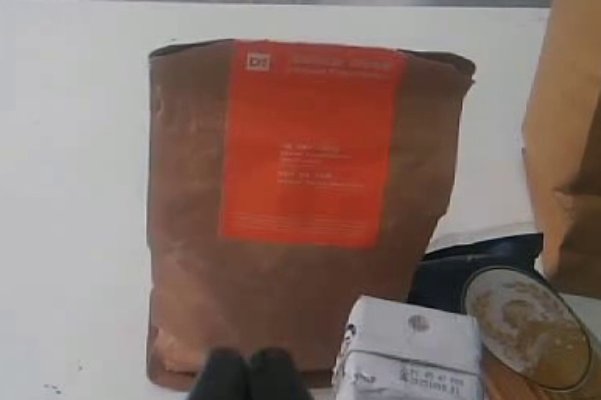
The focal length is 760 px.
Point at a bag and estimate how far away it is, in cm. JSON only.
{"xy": [304, 156], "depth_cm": 30.2}
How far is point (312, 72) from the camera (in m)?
0.29
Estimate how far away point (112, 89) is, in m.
0.59
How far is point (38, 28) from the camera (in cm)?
67.4
